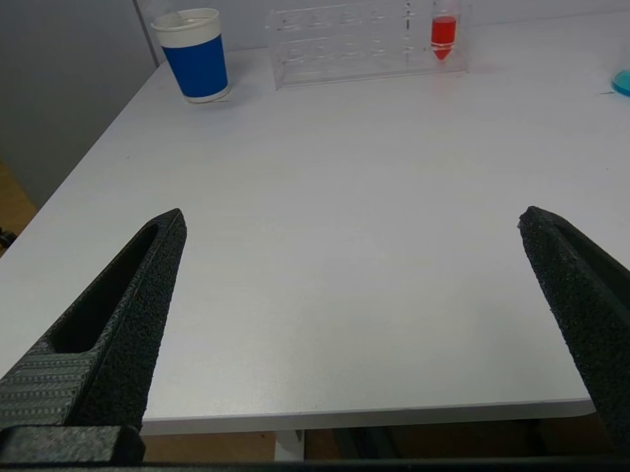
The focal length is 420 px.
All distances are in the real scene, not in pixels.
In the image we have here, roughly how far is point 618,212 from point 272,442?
281 millimetres

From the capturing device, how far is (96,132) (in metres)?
0.865

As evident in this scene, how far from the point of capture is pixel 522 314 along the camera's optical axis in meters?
0.241

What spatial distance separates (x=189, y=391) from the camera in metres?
0.235

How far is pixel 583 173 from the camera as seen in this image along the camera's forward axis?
0.328 m

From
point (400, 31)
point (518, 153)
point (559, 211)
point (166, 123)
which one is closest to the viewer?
point (559, 211)

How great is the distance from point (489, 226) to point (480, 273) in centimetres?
4.7

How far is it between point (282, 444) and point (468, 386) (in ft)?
0.347

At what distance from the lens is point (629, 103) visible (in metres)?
0.396

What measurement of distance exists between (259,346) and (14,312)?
0.183m

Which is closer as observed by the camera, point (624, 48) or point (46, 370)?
point (46, 370)

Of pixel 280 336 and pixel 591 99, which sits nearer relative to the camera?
pixel 280 336

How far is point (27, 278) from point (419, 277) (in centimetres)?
28.9

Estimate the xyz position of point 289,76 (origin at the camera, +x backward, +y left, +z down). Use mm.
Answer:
(-538, 32, -204)

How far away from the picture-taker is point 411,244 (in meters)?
0.295

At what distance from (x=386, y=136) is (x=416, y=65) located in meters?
0.163

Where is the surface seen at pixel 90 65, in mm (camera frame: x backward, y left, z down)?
(-752, 398, -303)

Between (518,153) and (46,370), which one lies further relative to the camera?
(518,153)

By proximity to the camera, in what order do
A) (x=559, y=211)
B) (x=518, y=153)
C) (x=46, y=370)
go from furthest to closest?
1. (x=518, y=153)
2. (x=559, y=211)
3. (x=46, y=370)

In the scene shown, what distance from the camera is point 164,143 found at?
45.3cm

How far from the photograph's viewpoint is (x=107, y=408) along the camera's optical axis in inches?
2.96

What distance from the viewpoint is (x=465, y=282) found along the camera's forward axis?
0.265 meters

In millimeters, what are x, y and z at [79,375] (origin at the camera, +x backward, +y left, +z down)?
(-70, 39, 23)
